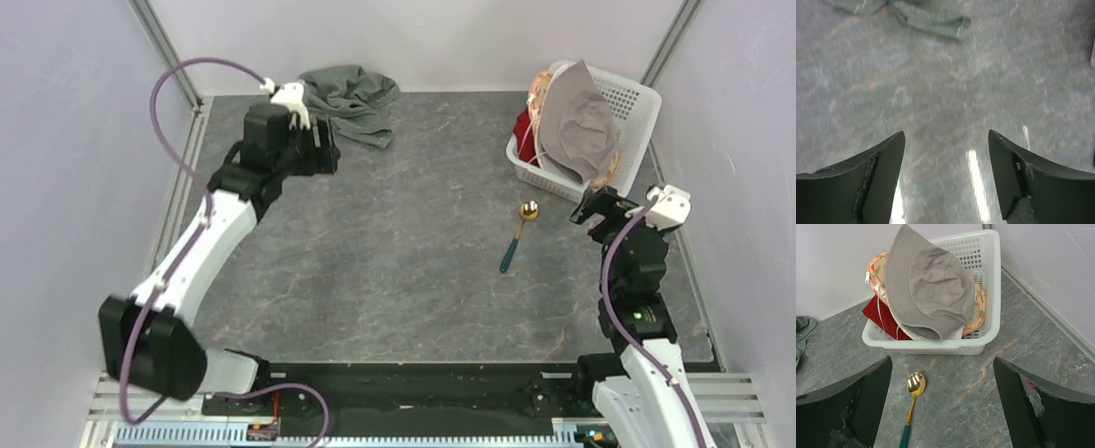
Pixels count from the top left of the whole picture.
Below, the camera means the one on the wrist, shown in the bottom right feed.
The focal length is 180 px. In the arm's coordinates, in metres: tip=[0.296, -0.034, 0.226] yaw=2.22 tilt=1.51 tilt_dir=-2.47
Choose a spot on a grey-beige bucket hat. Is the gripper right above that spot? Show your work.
Grey-beige bucket hat: at (929, 285)
Spot straight below the gripper: (978, 420)
Offset right in the image ≈ -0.061 m
Offset up in the image ≈ 0.251 m
Image right, in the arm's axes = (cos(yaw), sin(yaw)) = (cos(2.22), sin(2.22)) = (-0.605, 0.797)
Image up, in the arm's axes = (-sin(yaw), cos(yaw)) = (-0.797, -0.605)
Move = offset right · image right + offset up · image up = -0.061 · (-0.605, 0.797) + 0.251 · (-0.797, -0.605) = (-0.163, -0.200) m
New position = tip + move = (0.296, -0.034) + (-0.163, -0.200) = (0.133, -0.234) m
Length of the move = √((-0.163)² + (-0.200)²) = 0.258 m
Lined up (within 0.02 m)? 0.258 ≥ 0.02, so no
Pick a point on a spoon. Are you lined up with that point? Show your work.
Spoon: at (912, 403)
Spot straight below the gripper: (978, 420)
Offset right in the image ≈ -0.124 m
Offset up in the image ≈ 0.037 m
Image right, in the arm's axes = (cos(yaw), sin(yaw)) = (cos(2.22), sin(2.22)) = (-0.605, 0.797)
Image up, in the arm's axes = (-sin(yaw), cos(yaw)) = (-0.797, -0.605)
Move = offset right · image right + offset up · image up = -0.124 · (-0.605, 0.797) + 0.037 · (-0.797, -0.605) = (0.046, -0.121) m
New position = tip + move = (0.296, -0.034) + (0.046, -0.121) = (0.342, -0.155) m
Length of the move = √(0.046² + (-0.121)²) = 0.129 m
Lined up (within 0.02 m)? 0.129 ≥ 0.02, so no
